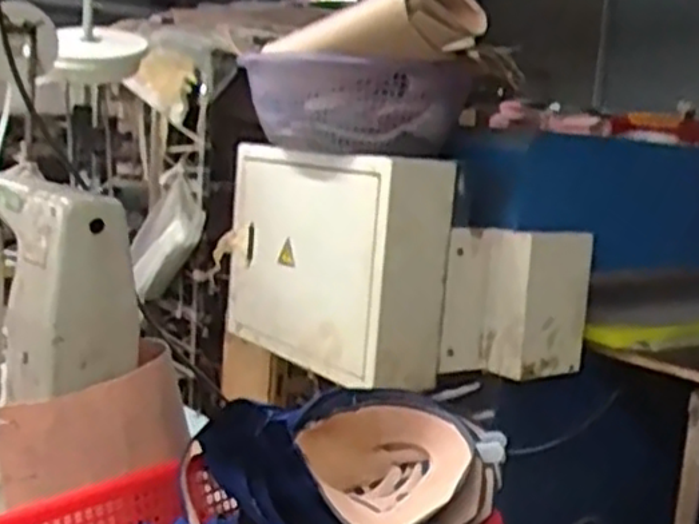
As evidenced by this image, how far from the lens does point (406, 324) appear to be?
1.353 metres

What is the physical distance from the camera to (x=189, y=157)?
2.595 meters

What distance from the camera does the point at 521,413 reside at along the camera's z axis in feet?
4.801

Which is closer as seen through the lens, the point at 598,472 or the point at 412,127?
the point at 412,127

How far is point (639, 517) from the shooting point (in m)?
1.627

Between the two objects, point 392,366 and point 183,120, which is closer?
point 392,366

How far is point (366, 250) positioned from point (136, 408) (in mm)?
542

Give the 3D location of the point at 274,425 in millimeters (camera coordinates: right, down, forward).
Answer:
(-75, 164, 844)

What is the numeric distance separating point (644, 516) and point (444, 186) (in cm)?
79.6

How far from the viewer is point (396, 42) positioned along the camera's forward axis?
1273 millimetres

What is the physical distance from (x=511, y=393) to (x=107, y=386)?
0.795m

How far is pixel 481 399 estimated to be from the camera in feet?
4.646

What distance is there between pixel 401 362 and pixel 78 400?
641 millimetres

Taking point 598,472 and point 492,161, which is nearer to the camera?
point 492,161

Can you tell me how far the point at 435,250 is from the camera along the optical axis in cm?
134.8

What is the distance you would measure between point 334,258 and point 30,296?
62.9 centimetres

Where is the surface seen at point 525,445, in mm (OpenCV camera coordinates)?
(313, 326, 1499)

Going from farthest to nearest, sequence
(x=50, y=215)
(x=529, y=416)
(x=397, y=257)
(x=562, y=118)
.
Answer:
(x=562, y=118), (x=529, y=416), (x=397, y=257), (x=50, y=215)

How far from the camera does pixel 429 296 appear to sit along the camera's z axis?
136.3 cm

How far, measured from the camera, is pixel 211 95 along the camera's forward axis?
252.2 centimetres

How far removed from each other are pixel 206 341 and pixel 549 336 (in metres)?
1.409

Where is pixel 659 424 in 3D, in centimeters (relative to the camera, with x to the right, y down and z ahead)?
(57.8, 30.3, 157.9)

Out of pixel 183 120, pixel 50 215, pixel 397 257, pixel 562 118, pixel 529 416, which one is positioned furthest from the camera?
pixel 183 120
